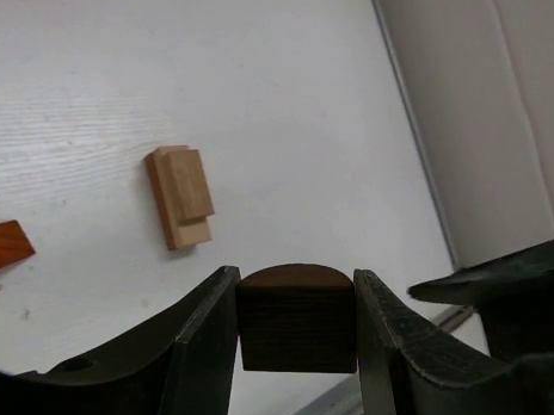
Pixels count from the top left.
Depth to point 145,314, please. 16.0 inches
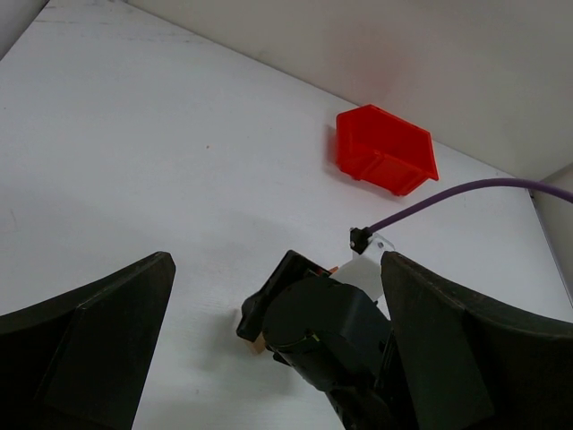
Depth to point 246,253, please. 18.6 inches
